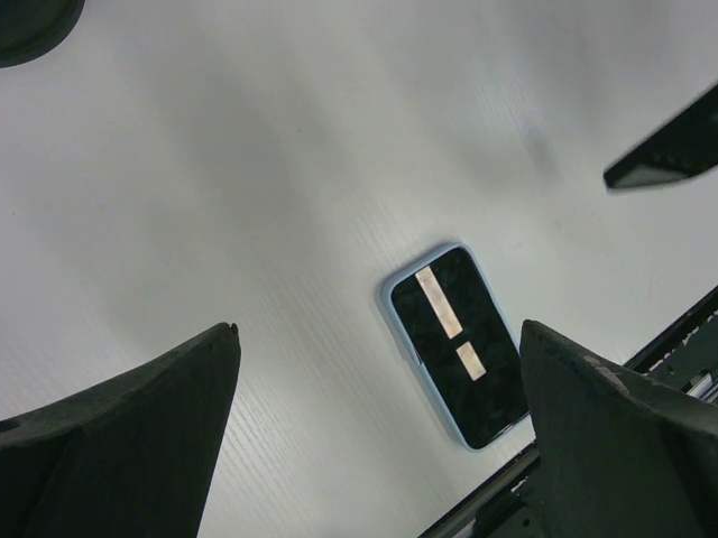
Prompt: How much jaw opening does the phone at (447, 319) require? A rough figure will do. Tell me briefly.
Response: Close to 0.08 meters.

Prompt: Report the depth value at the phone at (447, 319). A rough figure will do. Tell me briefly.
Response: Estimated at 0.35 meters.

